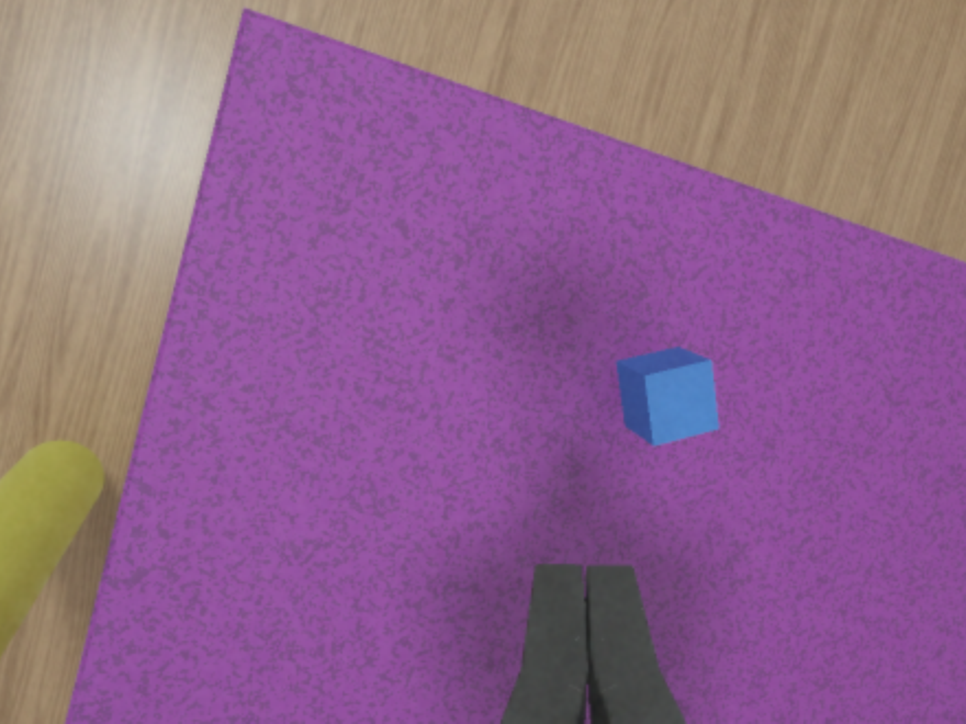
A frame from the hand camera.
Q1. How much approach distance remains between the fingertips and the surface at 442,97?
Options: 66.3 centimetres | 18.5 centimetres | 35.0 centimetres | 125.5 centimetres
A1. 18.5 centimetres

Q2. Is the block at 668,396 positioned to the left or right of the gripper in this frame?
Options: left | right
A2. right

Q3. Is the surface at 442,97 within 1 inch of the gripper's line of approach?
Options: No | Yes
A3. No

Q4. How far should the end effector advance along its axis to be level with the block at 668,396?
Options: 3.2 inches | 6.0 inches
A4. 6.0 inches

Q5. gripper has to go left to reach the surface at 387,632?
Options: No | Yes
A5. Yes

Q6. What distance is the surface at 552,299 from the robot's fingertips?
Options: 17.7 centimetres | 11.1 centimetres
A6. 17.7 centimetres

